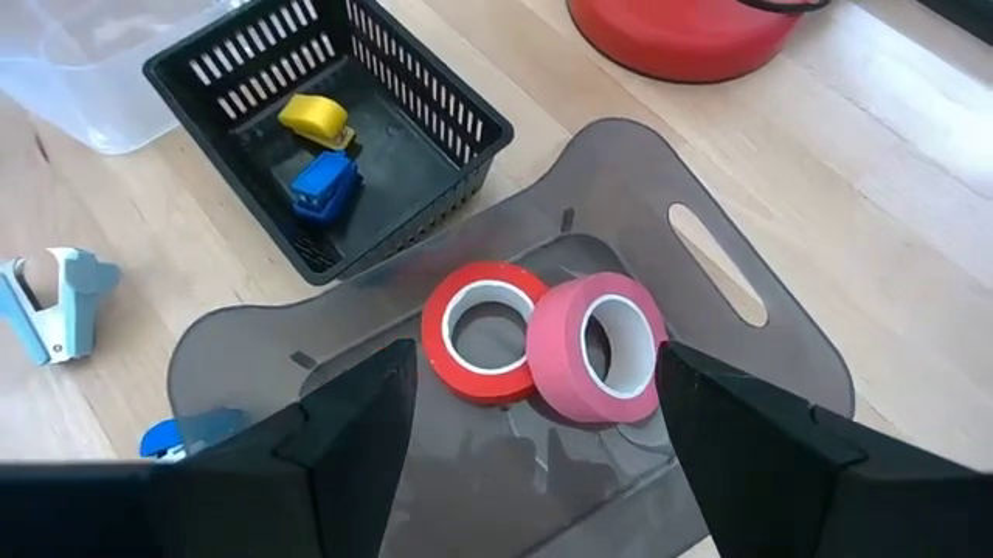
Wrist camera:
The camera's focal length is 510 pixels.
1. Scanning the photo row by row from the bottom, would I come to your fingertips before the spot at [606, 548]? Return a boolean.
false
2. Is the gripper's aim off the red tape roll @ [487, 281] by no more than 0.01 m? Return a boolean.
false
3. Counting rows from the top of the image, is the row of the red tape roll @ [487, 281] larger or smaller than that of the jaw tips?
smaller
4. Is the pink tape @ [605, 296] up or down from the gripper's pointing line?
down
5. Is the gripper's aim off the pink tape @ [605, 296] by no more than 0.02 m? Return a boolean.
false
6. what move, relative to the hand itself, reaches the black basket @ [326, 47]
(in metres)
left: 0.111 m, up: 0.079 m, forward: 0.231 m
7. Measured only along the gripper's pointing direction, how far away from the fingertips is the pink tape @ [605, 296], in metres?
0.099 m
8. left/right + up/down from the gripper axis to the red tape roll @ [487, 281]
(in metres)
left: 0.014 m, down: 0.027 m
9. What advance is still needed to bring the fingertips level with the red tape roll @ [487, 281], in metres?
0.118 m
